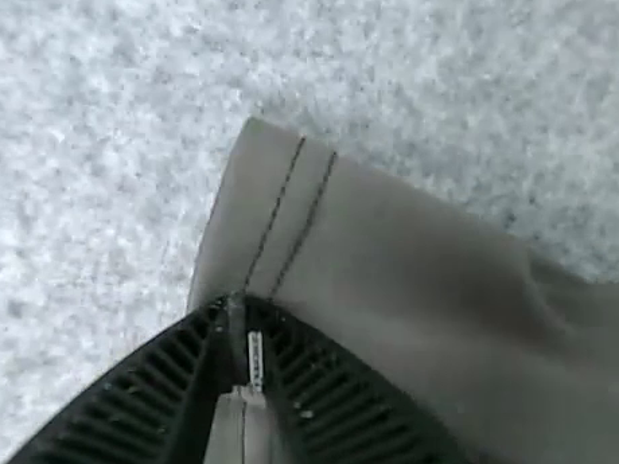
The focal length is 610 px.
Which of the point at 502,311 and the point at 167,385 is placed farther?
the point at 502,311

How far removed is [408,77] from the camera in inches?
4.88

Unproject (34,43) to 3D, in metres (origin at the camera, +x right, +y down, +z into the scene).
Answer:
(-0.053, -0.036, 0.114)

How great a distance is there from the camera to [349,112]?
0.12m

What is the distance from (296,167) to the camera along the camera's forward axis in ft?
0.41

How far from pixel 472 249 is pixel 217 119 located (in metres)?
0.06

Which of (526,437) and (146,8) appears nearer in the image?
(146,8)

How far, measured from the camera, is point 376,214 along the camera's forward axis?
127mm

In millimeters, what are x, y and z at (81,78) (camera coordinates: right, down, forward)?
(-45, -30, 118)

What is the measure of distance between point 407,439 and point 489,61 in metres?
0.08

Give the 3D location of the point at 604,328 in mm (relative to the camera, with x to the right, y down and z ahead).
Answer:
(64, 21, 139)

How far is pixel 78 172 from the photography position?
0.12 meters

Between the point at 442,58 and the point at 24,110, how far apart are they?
8.4cm

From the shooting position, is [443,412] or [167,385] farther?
[443,412]

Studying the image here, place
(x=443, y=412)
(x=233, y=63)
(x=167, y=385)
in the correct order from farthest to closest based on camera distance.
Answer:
(x=443, y=412) → (x=233, y=63) → (x=167, y=385)

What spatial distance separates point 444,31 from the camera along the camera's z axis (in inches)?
4.78

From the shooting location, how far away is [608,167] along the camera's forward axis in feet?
0.44

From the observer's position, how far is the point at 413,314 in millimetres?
134

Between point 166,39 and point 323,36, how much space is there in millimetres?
31

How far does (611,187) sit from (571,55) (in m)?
0.03

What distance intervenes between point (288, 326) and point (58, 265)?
0.06m

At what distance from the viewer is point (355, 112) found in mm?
125

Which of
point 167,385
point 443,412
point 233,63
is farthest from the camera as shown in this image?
point 443,412
